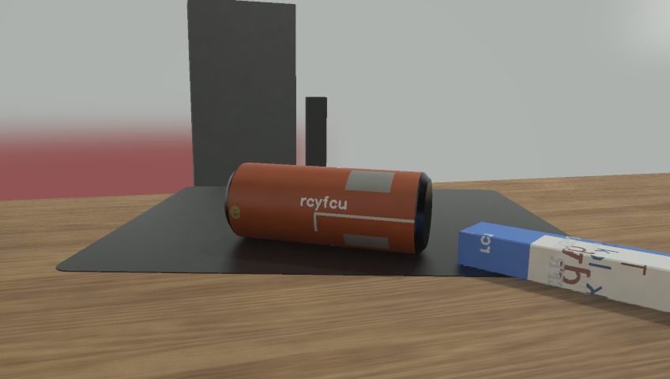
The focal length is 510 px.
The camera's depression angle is 10°.
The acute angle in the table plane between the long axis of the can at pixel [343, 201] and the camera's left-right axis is 17°.
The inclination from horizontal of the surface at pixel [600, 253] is 2°.
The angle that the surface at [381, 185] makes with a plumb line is 47°.
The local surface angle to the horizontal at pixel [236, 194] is 71°.
